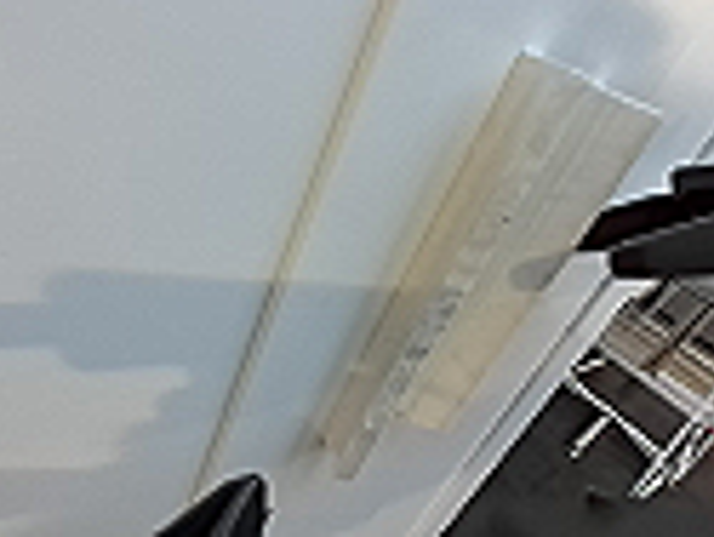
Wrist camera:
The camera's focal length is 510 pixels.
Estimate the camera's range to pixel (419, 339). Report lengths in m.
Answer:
about 0.232 metres
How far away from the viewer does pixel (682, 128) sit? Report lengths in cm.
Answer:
about 36.9 centimetres
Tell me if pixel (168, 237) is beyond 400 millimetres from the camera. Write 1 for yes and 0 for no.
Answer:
0
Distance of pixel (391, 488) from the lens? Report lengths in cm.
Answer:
about 45.8 centimetres
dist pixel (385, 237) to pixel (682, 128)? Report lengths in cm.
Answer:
about 27.5 centimetres
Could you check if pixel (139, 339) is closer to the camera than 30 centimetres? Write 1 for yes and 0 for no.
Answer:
1
